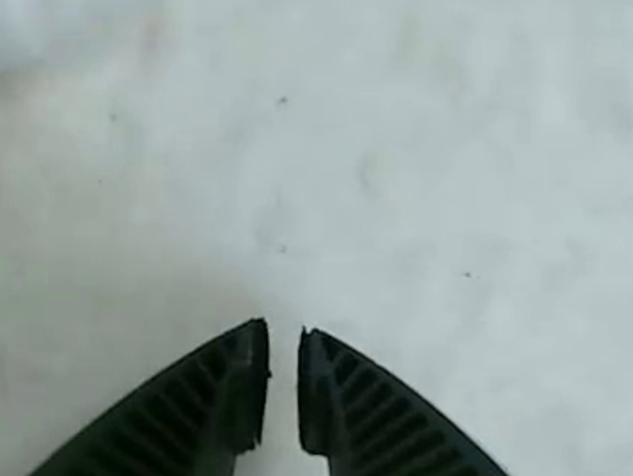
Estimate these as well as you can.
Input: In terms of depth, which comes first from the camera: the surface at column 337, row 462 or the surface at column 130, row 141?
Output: The surface at column 337, row 462.
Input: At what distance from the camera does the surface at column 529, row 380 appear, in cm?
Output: ~13.9 centimetres.
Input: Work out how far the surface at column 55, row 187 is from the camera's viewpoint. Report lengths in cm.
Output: ~14.0 centimetres.
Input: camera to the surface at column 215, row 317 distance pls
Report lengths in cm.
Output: ~13.8 centimetres.
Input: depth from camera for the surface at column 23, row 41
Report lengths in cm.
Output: ~12.8 centimetres.
